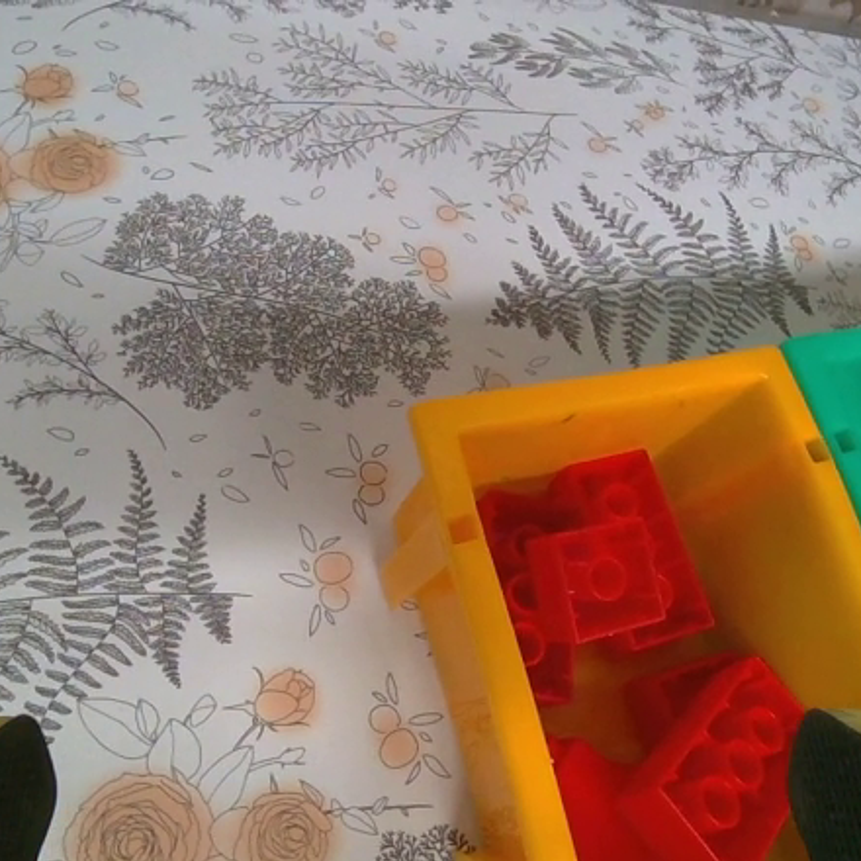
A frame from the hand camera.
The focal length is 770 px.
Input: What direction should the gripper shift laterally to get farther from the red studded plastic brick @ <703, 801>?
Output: left
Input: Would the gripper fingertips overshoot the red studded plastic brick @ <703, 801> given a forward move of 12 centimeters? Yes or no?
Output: yes
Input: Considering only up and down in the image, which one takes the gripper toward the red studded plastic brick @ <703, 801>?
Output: down
